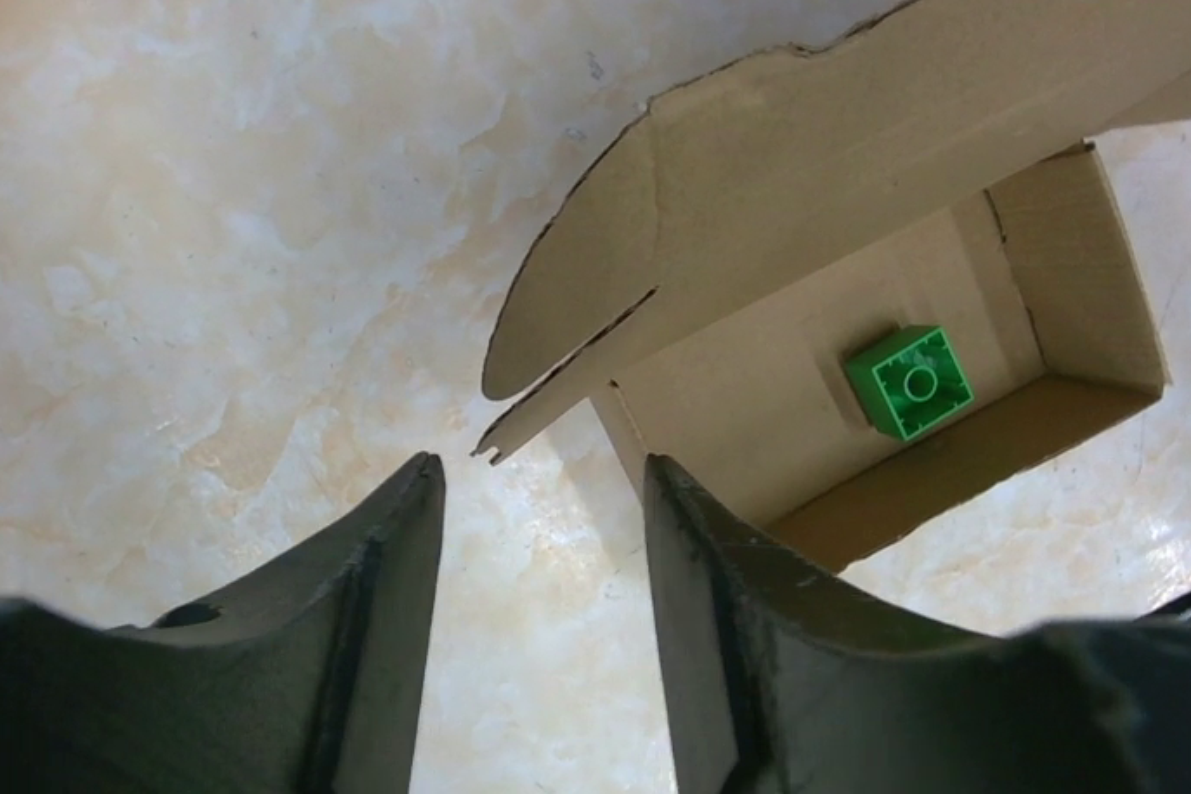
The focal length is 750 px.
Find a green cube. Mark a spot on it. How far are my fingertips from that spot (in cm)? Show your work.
Where the fingertips would meet: pixel (542, 475), depth: about 14.9 cm
Green cube: pixel (905, 373), depth: about 27.8 cm
Ahead = object depth - fingertip depth = 27.8 - 14.9 = 12.9 cm
Right of the fingertips: about 13.5 cm
Down from the fingertips: about -2.1 cm
Total distance = sqrt(ahead^2 + right^2 + down^2) = sqrt(12.9^2 + 13.5^2 + (-2.1)^2) = 18.8 cm
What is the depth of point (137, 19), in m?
0.25
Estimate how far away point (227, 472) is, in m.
0.27
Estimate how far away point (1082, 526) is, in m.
0.32
